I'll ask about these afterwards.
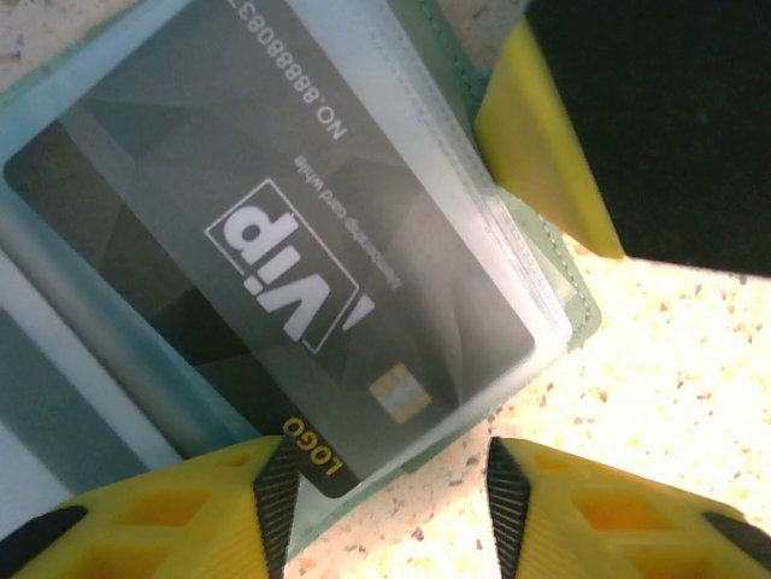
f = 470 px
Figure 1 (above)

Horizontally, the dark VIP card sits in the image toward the left.
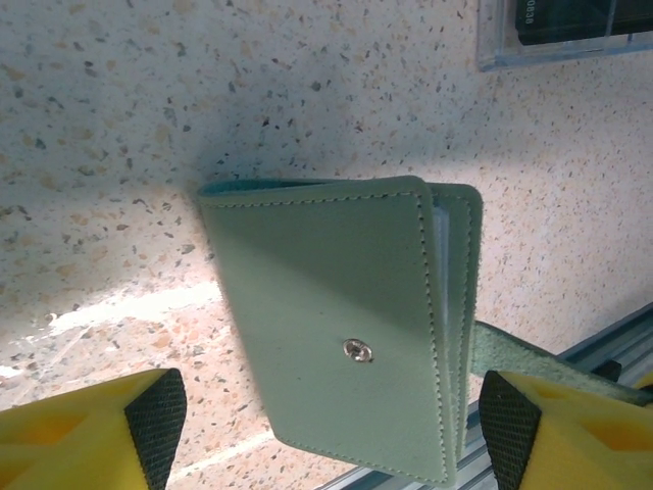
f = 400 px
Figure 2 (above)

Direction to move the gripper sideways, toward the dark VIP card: right.
